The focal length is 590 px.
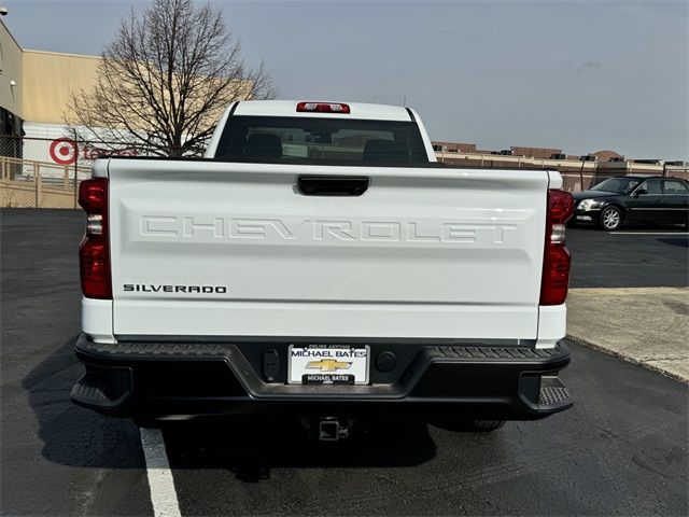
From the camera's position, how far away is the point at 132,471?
3322mm

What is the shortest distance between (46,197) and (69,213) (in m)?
3.46

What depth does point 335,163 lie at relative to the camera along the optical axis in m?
2.73

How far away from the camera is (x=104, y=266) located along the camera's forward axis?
2.63 meters

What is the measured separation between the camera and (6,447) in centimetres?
359

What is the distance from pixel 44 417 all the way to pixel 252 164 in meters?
2.62

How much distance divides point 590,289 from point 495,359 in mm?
6768

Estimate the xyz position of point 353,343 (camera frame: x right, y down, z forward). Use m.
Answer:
(0.04, 0.40, 2.76)

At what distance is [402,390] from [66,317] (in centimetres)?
521

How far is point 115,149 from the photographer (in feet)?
77.2

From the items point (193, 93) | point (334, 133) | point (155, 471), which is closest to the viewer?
point (155, 471)

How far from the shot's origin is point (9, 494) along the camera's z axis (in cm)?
306

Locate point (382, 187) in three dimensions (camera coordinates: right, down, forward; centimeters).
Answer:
(18, -32, 270)

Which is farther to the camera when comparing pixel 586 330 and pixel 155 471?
pixel 586 330

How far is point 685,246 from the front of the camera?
48.2ft

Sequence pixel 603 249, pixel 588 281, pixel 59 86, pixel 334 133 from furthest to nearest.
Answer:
pixel 59 86 → pixel 603 249 → pixel 588 281 → pixel 334 133

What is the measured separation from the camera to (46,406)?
4203 mm

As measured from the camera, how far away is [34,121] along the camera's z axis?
116 ft

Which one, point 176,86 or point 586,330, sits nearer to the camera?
point 586,330

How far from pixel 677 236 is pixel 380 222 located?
54.9 ft

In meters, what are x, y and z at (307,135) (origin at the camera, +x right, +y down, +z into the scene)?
(-0.30, -0.98, 4.70)

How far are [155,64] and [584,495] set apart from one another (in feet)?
77.2

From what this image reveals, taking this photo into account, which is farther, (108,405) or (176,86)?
(176,86)
